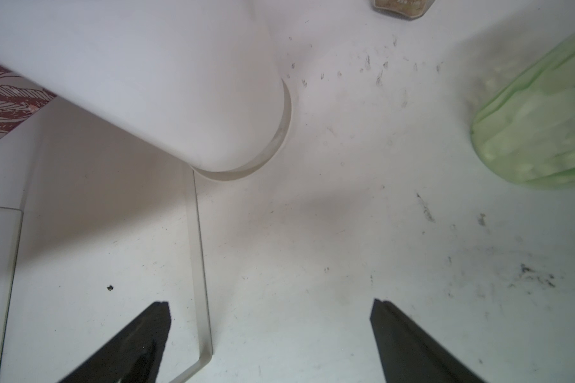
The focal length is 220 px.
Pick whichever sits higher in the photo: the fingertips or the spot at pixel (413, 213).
the spot at pixel (413, 213)
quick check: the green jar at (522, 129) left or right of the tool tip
right
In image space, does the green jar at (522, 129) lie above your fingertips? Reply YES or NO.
YES
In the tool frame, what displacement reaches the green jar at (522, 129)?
right by 5.7 in; up by 2.4 in; forward by 2.5 in
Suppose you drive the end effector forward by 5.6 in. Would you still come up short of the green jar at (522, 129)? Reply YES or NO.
NO
